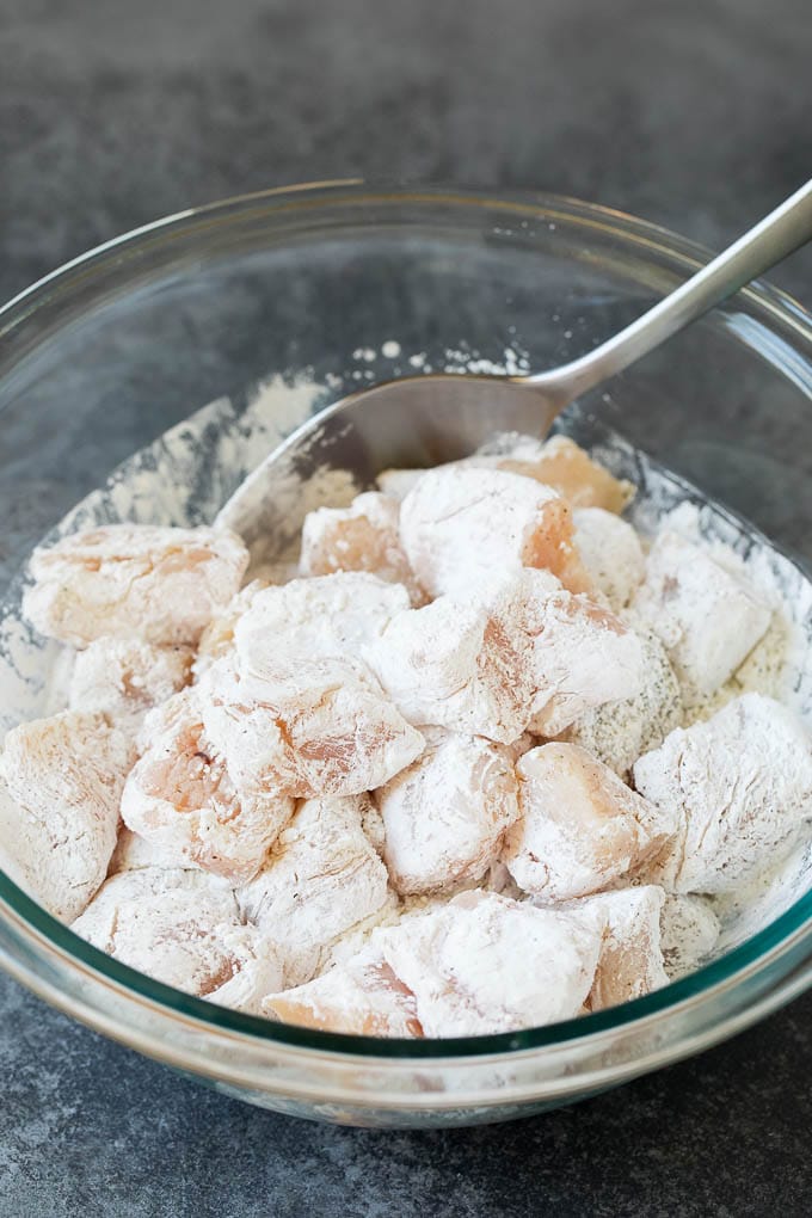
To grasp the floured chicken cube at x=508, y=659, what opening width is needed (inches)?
1.2 inches
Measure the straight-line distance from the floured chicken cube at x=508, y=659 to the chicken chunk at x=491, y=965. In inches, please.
2.6 inches
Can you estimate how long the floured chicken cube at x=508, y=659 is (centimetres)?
5.3 centimetres
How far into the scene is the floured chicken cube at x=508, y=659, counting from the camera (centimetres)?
42.0 centimetres
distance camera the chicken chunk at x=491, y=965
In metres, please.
0.382 metres
